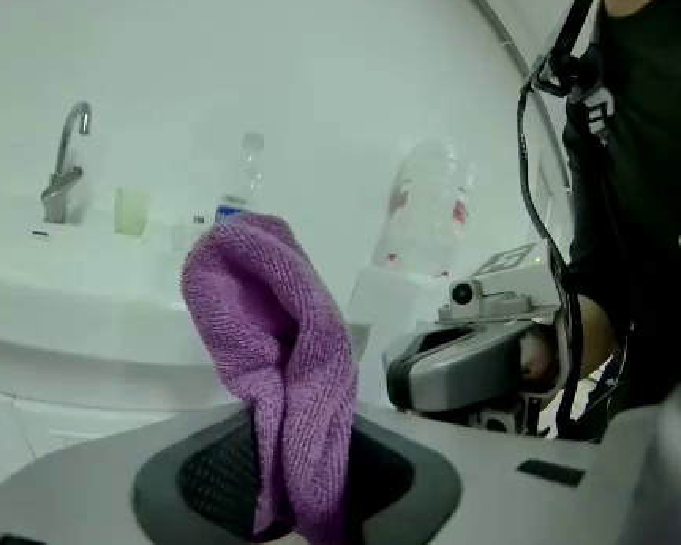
| distance camera to the surface at (451, 244) (inches) | 31.5 |
| relative depth the surface at (376, 215) wrt the surface at (319, 364) (inches) | 31.6 |
| depth excess of the surface at (427, 357) over the surface at (280, 476) (inches) | 1.3 |
| line length the surface at (280, 476) to the surface at (376, 215) (inches) | 34.3 |
| far object the surface at (318, 409) vs the surface at (244, 131) | surface at (244, 131) |
